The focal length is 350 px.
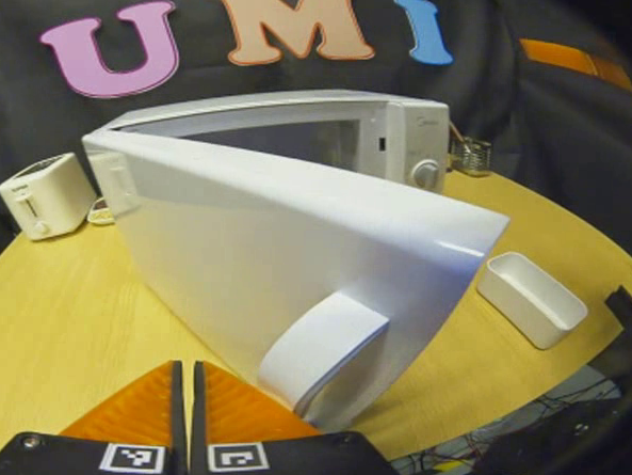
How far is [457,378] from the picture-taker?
0.274 m

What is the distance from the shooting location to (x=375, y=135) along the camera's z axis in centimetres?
39.4

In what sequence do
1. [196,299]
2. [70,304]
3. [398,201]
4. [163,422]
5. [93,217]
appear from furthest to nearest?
[93,217]
[70,304]
[196,299]
[398,201]
[163,422]

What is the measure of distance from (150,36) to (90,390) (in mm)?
739

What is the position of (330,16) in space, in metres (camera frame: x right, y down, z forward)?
(0.095, -0.569, 0.646)

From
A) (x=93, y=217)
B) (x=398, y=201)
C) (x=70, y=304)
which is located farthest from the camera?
(x=93, y=217)

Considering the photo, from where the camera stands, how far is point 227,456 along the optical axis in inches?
2.53

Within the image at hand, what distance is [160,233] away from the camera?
23.2cm

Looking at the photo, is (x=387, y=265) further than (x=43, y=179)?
No

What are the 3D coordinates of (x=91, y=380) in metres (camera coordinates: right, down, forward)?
(-0.203, 0.161, 0.247)

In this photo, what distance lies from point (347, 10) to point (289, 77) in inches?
10.13

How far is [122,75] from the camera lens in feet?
1.869

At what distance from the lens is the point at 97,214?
1.857 feet

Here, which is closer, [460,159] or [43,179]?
[43,179]

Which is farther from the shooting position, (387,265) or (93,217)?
(93,217)

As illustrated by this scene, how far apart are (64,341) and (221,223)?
29.4 centimetres

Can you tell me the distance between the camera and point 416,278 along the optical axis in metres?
0.101

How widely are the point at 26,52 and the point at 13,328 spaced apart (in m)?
0.678

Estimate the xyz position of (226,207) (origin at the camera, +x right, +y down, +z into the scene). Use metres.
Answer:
(-0.041, -0.016, 0.151)

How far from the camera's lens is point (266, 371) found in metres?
0.119

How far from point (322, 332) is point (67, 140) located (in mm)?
791

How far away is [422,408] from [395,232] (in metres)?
0.231

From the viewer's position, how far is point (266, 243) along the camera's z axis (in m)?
0.144
